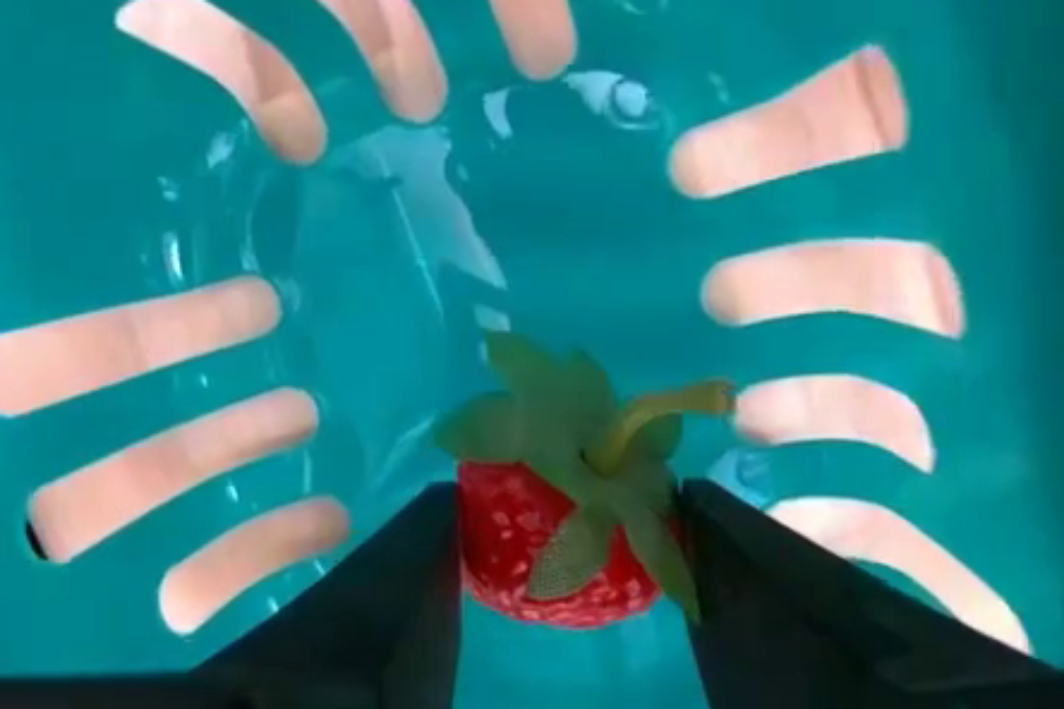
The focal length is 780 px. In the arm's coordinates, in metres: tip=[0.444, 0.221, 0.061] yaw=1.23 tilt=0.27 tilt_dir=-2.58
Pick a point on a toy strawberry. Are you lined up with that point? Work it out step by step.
Toy strawberry: pixel (569, 523)
Spot straight below the gripper: (580, 514)
Error right in the image ≈ 0.000 m
Error up in the image ≈ 0.003 m
Image right, in the arm's axes = (cos(yaw), sin(yaw)) = (cos(1.23), sin(1.23)) = (0.334, 0.942)
Image up, in the arm's axes = (-sin(yaw), cos(yaw)) = (-0.942, 0.334)
Move = error right × image right + error up × image up = 0.000 × (0.334, 0.942) + 0.003 × (-0.942, 0.334) = (-0.003, 0.001) m
Target = tip + move = (0.444, 0.221) + (-0.003, 0.001) = (0.441, 0.222) m
Distance to move = √((-0.003)² + 0.001²) = 0.003 m
Lined up (within 0.02 m)? 0.003 < 0.02, so yes
